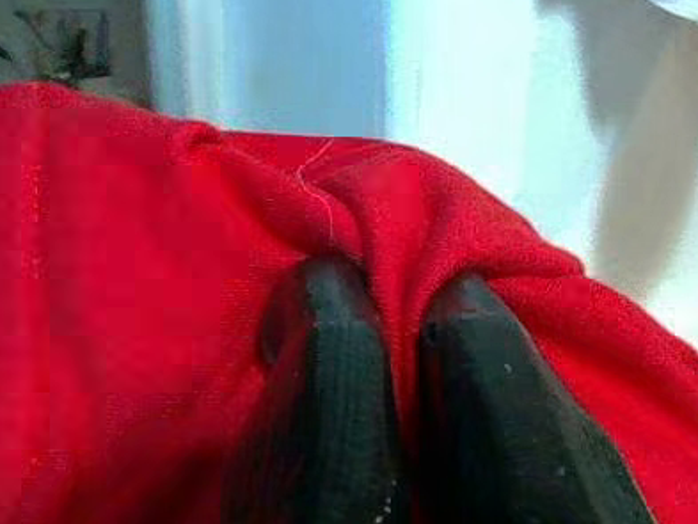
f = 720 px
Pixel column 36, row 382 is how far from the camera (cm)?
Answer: The camera is 9.7 cm from pixel column 36, row 382.
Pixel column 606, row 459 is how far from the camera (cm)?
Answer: The camera is 6.2 cm from pixel column 606, row 459.
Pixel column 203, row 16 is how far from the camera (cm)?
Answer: The camera is 37.2 cm from pixel column 203, row 16.
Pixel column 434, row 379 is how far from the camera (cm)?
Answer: The camera is 7.3 cm from pixel column 434, row 379.
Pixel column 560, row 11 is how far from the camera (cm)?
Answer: The camera is 32.9 cm from pixel column 560, row 11.
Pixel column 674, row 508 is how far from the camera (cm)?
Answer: The camera is 9.8 cm from pixel column 674, row 508.
